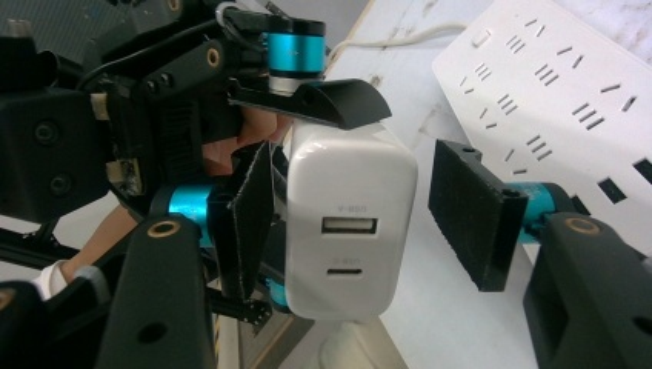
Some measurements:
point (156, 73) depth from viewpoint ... 11 cm
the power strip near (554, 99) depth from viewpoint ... 18 cm
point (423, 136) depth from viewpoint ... 31 cm
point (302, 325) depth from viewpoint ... 155 cm
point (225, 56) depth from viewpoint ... 9 cm
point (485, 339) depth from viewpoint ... 19 cm
